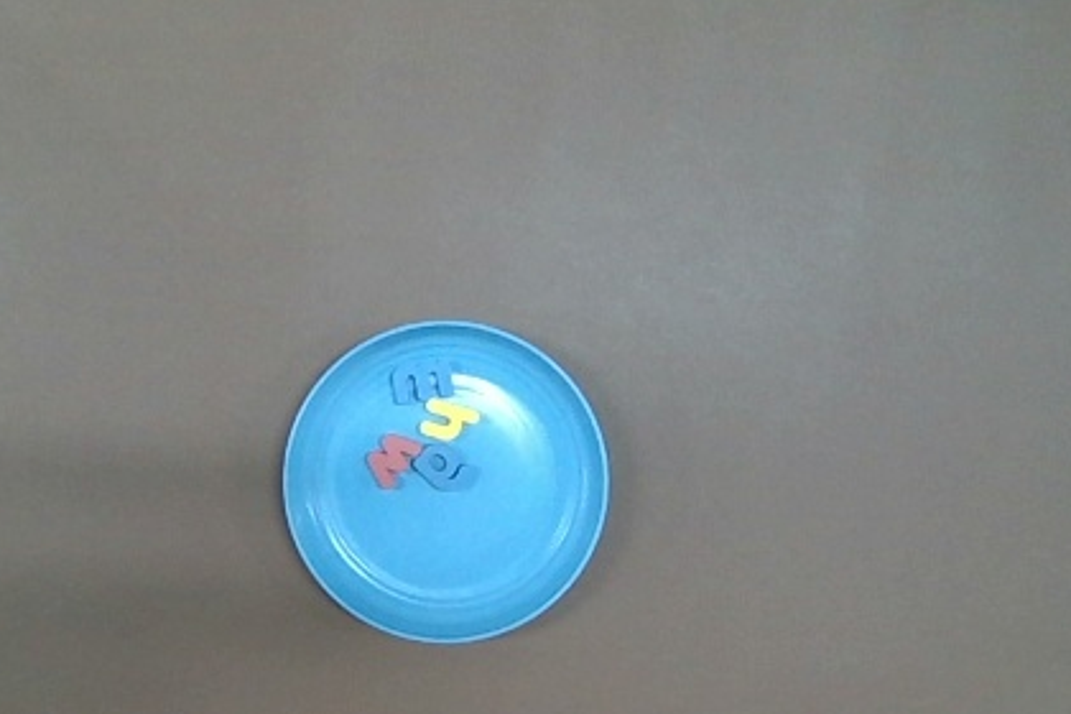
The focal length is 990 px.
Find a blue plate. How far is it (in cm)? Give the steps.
Pixel: (444, 455)
Opposite edges: (284, 481), (608, 481)
Apparent size = 608 - 284 = 324 px
True size: about 19.7 cm
Distance = focal length * true size / apparent size = 990 * 19.7 / 324 = 60.2 cm
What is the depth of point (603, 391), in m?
0.61
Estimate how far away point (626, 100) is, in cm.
59.2
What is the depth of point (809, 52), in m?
0.59
